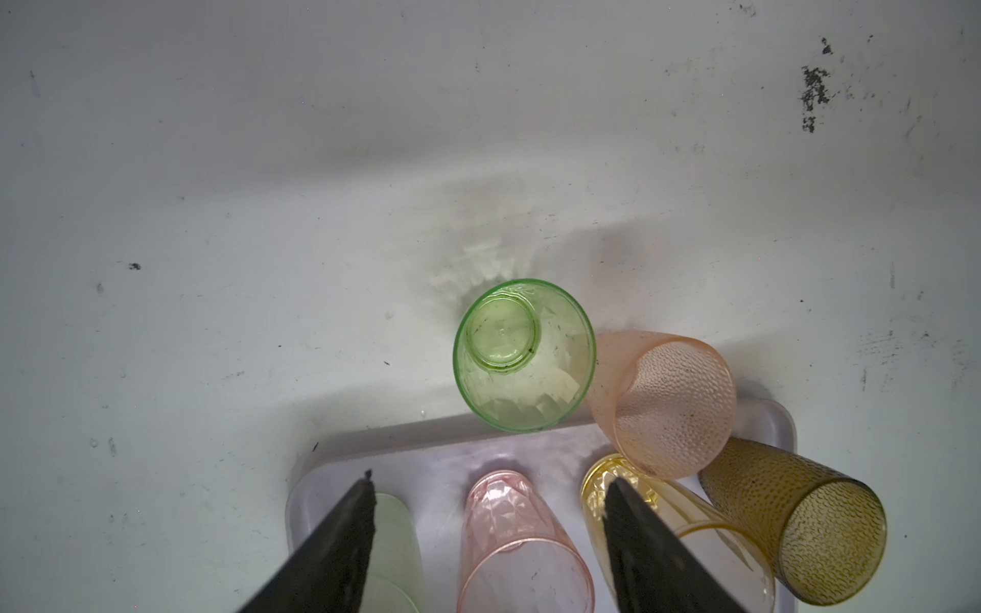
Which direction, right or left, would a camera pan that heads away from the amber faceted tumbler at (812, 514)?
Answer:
left
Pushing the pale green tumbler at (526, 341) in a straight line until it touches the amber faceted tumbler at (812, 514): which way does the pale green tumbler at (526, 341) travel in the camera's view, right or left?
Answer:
right
